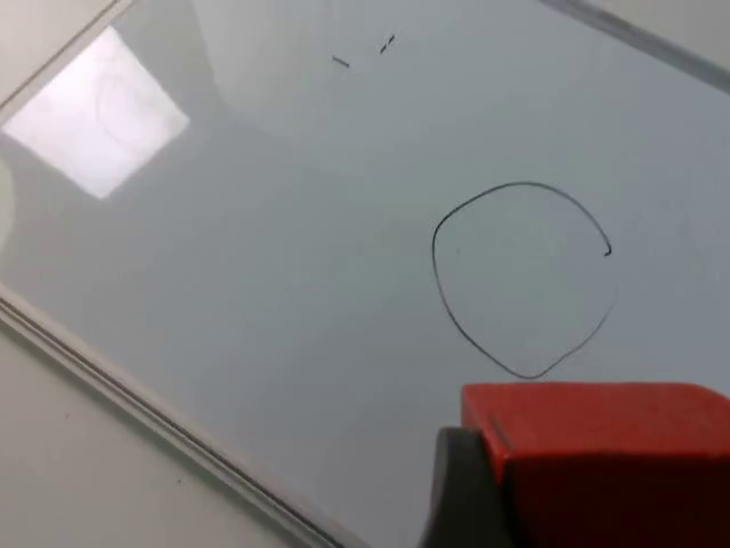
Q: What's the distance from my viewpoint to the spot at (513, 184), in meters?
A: approximately 0.425 m
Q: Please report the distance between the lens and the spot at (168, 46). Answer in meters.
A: approximately 0.466 m
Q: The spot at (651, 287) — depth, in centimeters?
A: approximately 40.0 cm
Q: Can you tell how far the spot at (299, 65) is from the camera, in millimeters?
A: approximately 459 mm
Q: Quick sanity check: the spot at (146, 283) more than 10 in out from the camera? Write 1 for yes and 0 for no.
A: 1
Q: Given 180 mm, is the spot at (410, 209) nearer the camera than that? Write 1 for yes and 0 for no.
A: 0
